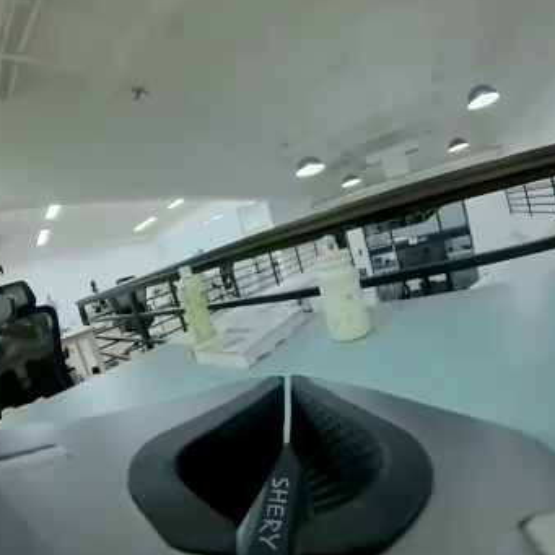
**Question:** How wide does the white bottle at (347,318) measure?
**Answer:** approx. 7.1 cm

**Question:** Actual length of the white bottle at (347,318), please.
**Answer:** approx. 18.0 cm

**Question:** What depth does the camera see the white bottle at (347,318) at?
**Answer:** approx. 43.3 cm

